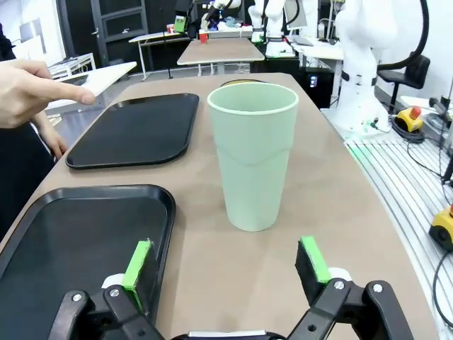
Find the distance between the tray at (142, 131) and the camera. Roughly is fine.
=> about 55 centimeters
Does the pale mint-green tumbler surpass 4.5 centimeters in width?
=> yes
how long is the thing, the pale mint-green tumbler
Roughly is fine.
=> about 17 centimeters
